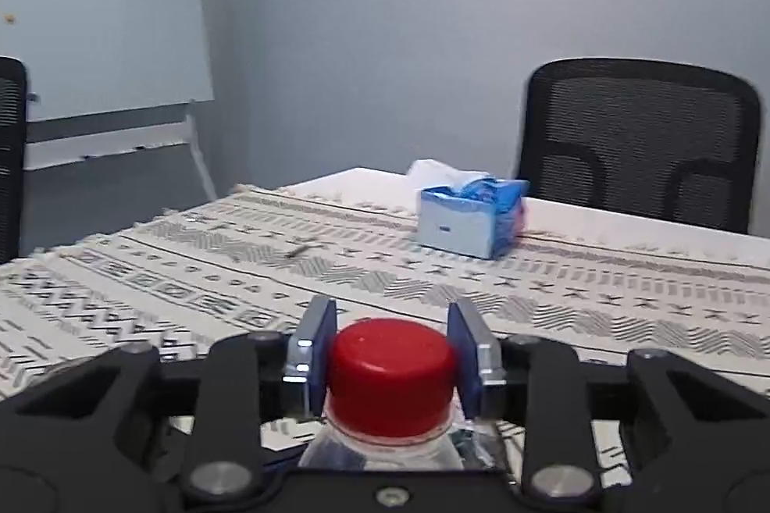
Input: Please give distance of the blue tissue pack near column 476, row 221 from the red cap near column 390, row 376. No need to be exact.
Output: 60 cm.
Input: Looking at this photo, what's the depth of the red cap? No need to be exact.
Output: 10 cm.
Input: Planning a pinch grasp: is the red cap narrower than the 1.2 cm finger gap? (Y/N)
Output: N.
